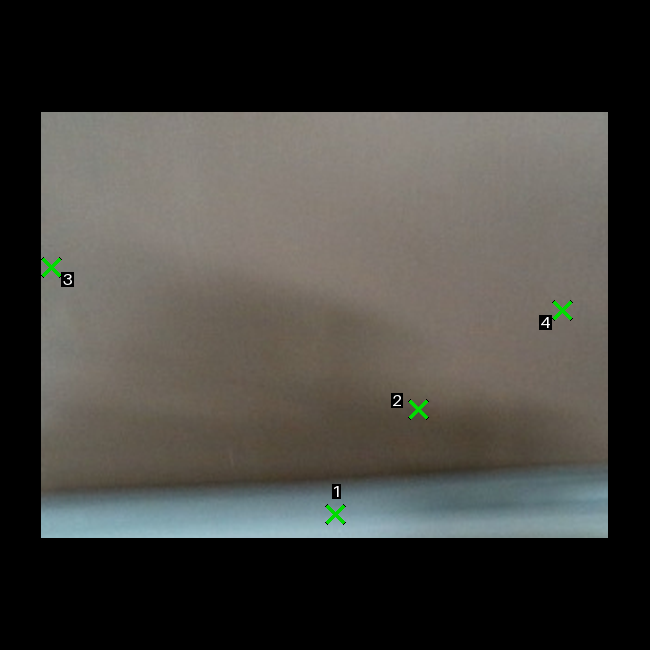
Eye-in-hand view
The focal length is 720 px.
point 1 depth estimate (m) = 0.251
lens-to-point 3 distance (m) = 0.233
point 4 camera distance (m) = 0.227
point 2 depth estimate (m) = 0.248
